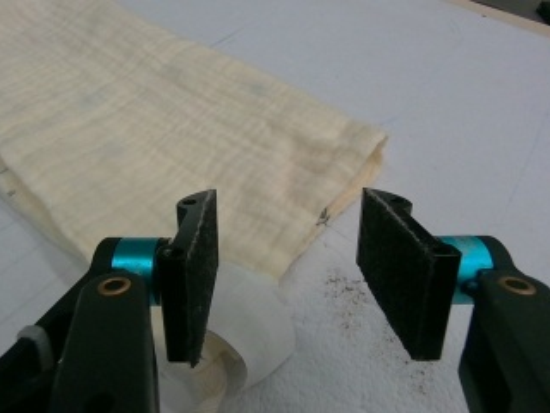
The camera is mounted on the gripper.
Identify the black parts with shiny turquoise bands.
The gripper's fingers
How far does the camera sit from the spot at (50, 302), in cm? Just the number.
13.9
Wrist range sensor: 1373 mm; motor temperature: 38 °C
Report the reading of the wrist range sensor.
The wrist range sensor reads 1373 mm.
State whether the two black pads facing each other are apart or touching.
The two black pads are apart, with a gap between them.
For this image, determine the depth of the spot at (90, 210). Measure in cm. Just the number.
16.6
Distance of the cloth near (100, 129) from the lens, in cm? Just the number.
19.9
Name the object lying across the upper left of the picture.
A folded beige cloth
